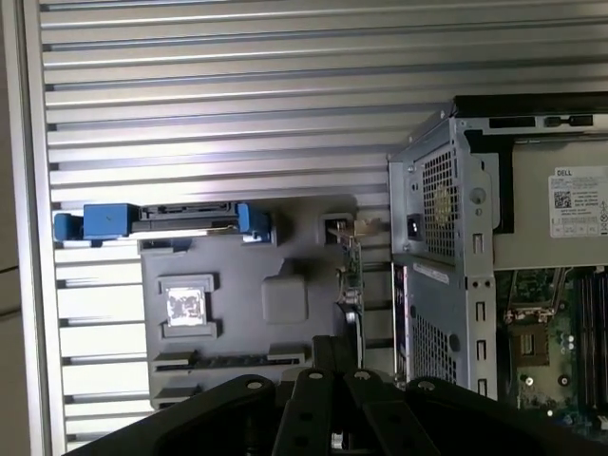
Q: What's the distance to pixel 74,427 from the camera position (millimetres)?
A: It's 379 millimetres away.
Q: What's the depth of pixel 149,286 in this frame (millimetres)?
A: It's roughly 369 millimetres from the lens.
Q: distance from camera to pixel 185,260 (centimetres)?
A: The depth is 36.9 centimetres.
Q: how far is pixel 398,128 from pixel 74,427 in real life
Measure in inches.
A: About 17.7 inches apart.
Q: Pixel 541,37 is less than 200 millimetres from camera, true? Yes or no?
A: No.
